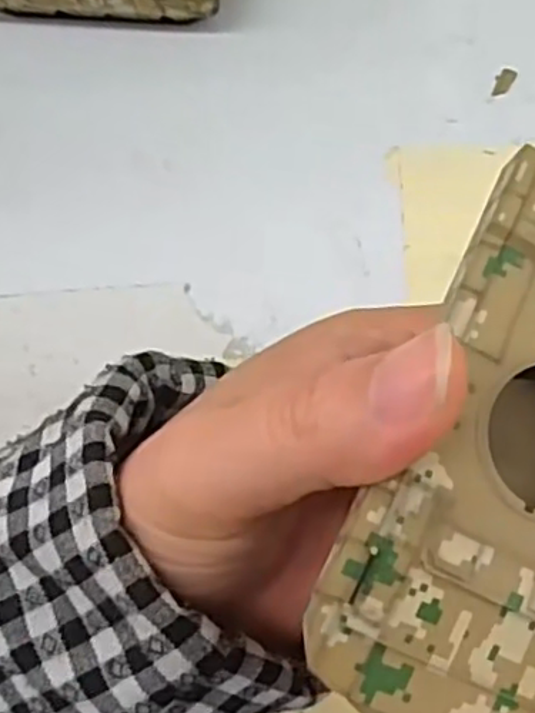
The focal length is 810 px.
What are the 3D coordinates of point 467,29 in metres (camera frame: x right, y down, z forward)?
(0.071, -0.113, 0.282)

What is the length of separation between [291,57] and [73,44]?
0.249 ft

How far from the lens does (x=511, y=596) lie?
0.393 feet

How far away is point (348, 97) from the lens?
11.30 inches

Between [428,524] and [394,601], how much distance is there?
0.042 ft

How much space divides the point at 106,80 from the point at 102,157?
0.03 metres

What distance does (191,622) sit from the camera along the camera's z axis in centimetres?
14.9

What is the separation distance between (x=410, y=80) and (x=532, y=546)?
20.5 cm

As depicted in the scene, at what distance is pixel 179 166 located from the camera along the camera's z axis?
29.4 centimetres

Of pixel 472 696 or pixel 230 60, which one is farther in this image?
pixel 230 60

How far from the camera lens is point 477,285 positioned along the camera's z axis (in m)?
0.13

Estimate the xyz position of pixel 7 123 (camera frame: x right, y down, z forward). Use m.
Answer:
(-0.085, -0.079, 0.307)

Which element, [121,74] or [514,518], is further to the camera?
[121,74]

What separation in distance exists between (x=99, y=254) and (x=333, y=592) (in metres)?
0.20

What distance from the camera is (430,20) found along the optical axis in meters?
0.29

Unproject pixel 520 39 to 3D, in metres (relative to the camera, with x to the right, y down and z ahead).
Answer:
(0.089, -0.109, 0.277)

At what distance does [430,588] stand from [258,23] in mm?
238

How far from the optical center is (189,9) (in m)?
0.28

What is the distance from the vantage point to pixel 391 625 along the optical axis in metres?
0.12

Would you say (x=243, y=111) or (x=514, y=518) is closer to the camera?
(x=514, y=518)

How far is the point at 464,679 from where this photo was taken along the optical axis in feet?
0.39
